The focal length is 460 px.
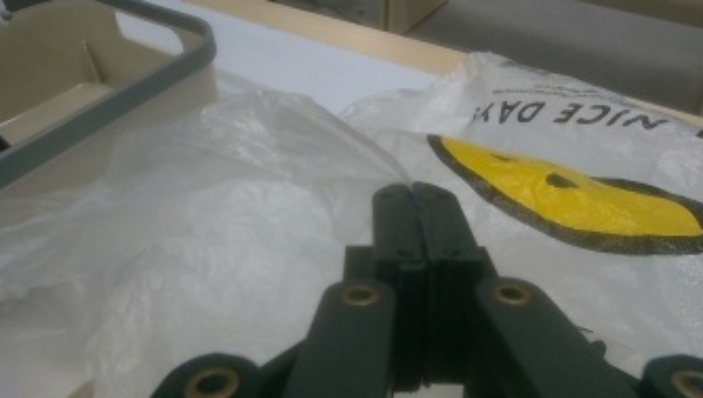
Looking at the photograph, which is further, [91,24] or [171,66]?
[91,24]

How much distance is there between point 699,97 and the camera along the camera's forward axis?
1642 millimetres

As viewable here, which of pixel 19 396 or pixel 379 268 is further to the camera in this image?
pixel 19 396

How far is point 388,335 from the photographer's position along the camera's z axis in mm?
62

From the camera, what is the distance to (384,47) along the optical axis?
1.723 feet

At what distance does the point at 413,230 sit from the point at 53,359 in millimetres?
246

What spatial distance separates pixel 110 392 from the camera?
0.23 m

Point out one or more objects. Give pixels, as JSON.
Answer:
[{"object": "plastic bag", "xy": [240, 199]}]

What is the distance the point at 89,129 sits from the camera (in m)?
0.26

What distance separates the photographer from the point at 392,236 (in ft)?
0.29

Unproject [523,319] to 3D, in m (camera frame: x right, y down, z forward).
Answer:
(0.024, 0.017, 0.064)

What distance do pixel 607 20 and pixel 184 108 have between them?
7.671ft

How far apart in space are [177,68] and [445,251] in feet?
0.89

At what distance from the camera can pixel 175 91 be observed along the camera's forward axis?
0.31 meters

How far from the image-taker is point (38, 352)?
252 mm

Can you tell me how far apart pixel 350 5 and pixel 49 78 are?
1922mm

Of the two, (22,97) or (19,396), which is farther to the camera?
(22,97)

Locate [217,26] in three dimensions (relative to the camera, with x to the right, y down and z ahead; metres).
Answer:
(-0.155, -0.200, 0.532)
